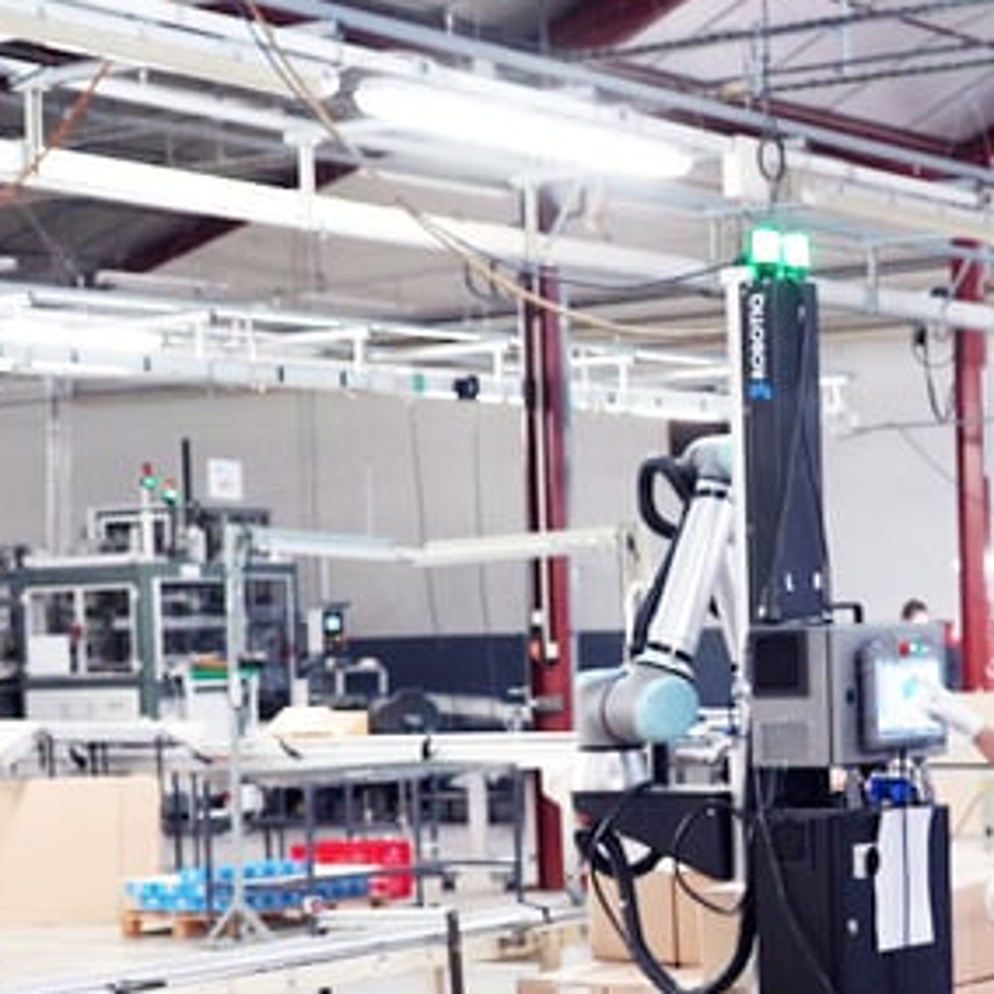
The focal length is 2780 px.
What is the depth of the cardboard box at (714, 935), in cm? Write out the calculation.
Edge pixels: (699, 877), (690, 984)
Real size ≈ 28.6 cm
Apparent size = sqrt((699 - 690)^2 + (984 - 877)^2) = 107 px
Depth = focal length * real size / apparent size = 2780 * 28.6 / 107 = 743.1 cm
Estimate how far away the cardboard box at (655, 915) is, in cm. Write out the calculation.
Edge pixels: (585, 921), (691, 921)
Real size ≈ 28.6 cm
Apparent size = 691 - 585 = 106 px
Depth = focal length * real size / apparent size = 2780 * 28.6 / 106 = 750.1 cm
